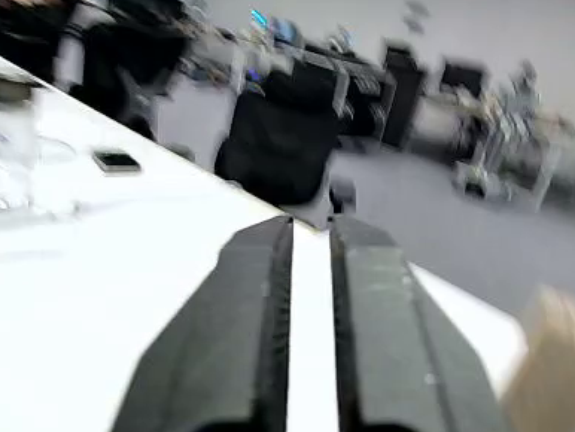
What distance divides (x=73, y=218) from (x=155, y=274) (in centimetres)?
16.6

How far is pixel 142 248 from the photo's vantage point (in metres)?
0.585

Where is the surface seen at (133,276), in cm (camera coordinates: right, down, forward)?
(-17.6, 6.8, 52.6)

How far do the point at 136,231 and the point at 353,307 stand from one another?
596 millimetres

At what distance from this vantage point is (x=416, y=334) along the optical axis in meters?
0.062

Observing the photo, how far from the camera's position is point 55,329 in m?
0.426

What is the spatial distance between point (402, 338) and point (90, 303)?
46.7 cm

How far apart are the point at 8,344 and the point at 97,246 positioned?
0.594 ft

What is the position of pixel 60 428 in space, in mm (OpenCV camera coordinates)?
(-163, 152, 339)

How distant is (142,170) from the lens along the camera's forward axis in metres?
0.818

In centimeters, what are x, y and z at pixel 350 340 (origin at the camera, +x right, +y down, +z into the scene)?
(0.9, 1.7, 6.1)

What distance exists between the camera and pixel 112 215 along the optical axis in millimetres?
646

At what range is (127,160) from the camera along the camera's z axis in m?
0.845

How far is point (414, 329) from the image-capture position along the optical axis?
0.063 meters

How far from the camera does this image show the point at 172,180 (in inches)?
31.74

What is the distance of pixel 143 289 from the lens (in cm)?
51.0
